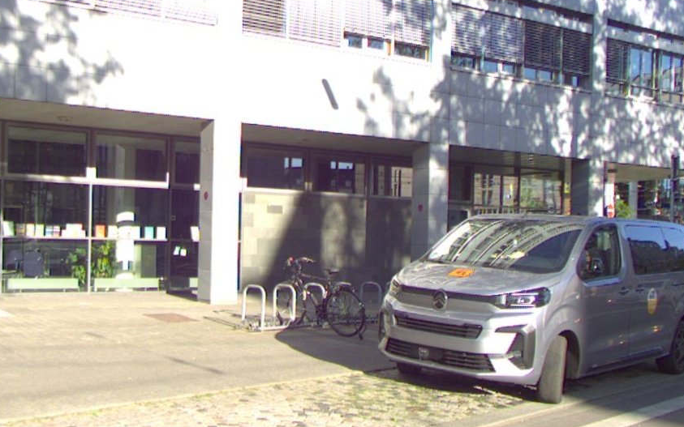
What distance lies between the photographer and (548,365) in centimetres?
828

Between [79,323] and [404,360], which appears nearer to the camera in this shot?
[404,360]

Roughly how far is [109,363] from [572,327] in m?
4.83

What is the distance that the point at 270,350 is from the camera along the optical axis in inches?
396

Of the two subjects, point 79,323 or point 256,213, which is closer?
point 79,323

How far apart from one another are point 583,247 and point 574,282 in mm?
432

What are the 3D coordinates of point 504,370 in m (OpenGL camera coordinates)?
(1.50, -1.45, -8.07)

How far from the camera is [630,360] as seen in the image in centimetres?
973

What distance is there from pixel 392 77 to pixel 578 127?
661 centimetres

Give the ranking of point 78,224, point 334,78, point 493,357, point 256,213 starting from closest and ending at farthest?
point 493,357 < point 78,224 < point 334,78 < point 256,213

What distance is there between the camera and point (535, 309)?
8.15 meters

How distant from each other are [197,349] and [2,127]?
879 cm

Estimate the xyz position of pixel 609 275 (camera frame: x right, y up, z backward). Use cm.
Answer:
(274, -64, -915)

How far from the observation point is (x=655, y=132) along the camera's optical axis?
2547cm

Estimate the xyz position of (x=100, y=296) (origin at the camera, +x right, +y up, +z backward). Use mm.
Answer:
(-5009, -1655, -16126)

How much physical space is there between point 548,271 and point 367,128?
10.7 m

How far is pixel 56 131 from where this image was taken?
60.6 ft

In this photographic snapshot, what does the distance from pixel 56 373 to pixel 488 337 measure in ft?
13.9

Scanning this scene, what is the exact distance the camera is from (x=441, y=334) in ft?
27.5

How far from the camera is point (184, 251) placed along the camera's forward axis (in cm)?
2284

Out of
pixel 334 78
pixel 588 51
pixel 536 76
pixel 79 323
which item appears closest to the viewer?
pixel 79 323

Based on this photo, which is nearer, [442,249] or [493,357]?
[493,357]

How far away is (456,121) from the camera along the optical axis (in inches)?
812
